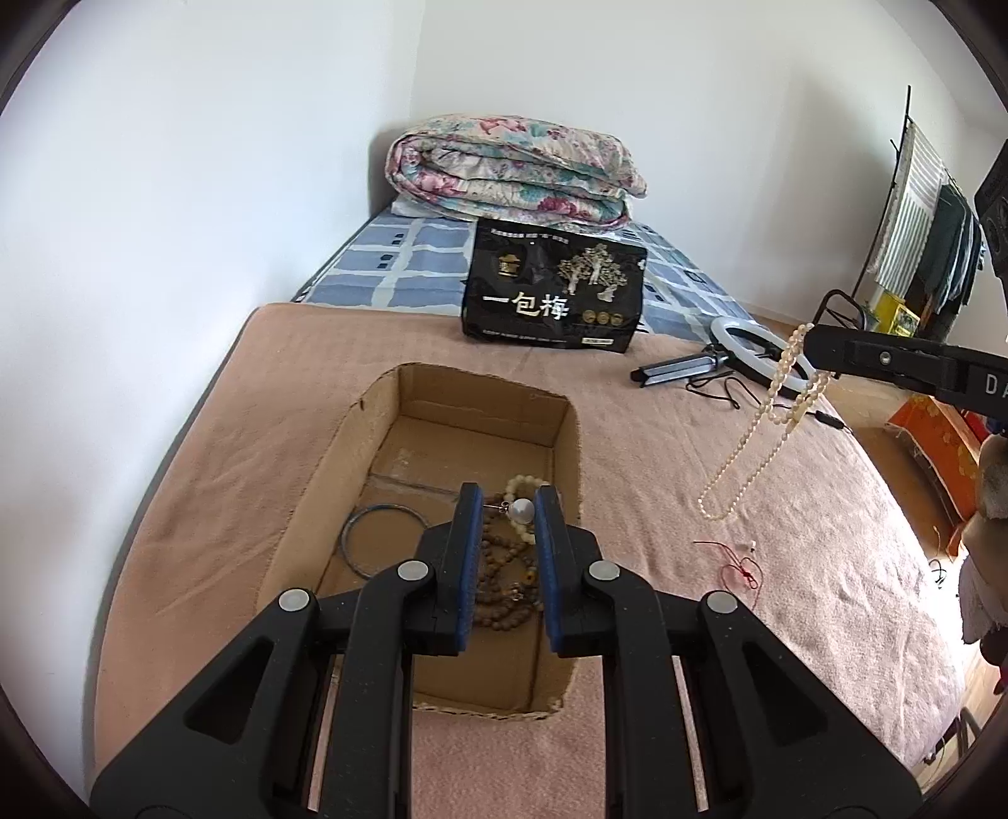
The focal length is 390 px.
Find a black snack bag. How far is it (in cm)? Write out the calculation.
Pixel: (540, 285)
Opposite edges: (546, 345), (563, 231)
Size in the image = √((563 − 546)² + (345 − 231)²) = 115 px
Real size ≈ 14.9 cm
Depth = focal length × real size / size in the image = 390 × 14.9 / 115 = 50.5 cm
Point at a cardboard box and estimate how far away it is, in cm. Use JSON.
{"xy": [425, 430], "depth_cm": 35.8}
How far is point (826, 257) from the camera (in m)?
1.540
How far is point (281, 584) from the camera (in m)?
0.180
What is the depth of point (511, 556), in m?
0.263
